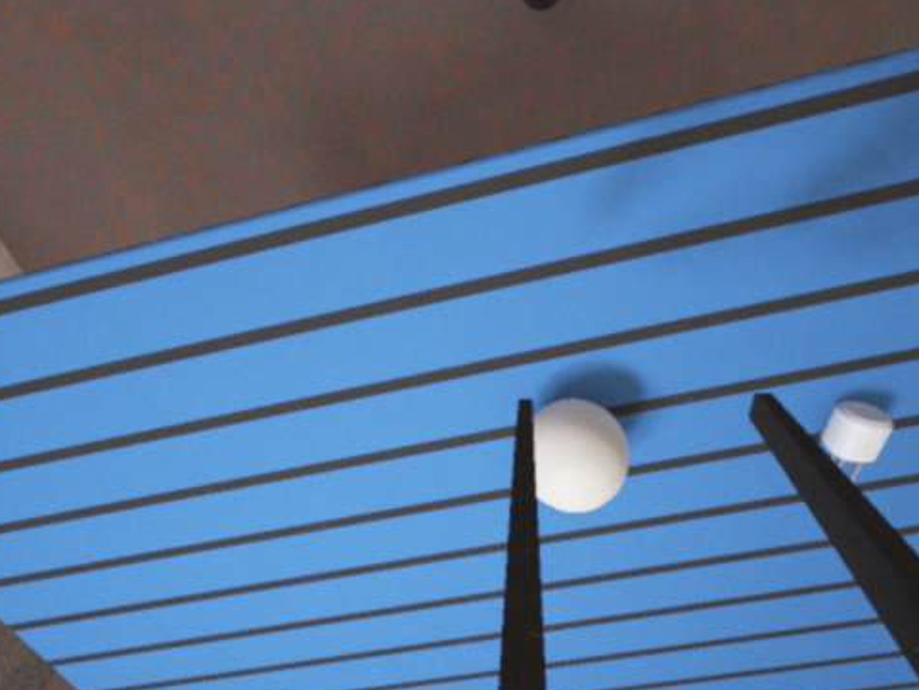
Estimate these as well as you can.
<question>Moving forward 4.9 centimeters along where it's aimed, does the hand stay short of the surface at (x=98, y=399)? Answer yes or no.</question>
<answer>yes</answer>
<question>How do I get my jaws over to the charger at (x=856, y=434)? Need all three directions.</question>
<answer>right by 16.1 centimeters, then down by 8.1 centimeters, then forward by 7.4 centimeters</answer>
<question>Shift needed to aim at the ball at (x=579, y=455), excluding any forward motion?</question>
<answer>left by 1.5 centimeters, then down by 6.8 centimeters</answer>
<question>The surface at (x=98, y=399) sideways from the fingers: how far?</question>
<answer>left by 33.0 centimeters</answer>
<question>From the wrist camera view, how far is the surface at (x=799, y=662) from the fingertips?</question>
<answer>approximately 42.4 centimeters</answer>
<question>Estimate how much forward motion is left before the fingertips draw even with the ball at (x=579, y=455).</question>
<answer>approximately 4.5 centimeters</answer>
